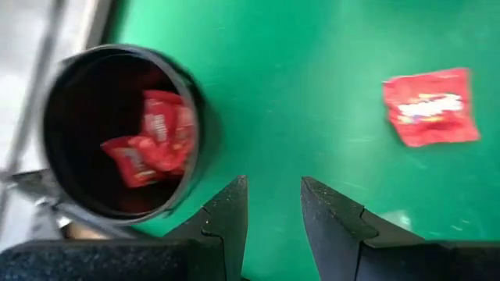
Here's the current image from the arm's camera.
Input: The red candy packet near x=426, y=97 width in cm?
Output: 8 cm
Input: What distance separates the red candy packet near x=426, y=97 from the camera in cm?
Output: 25 cm
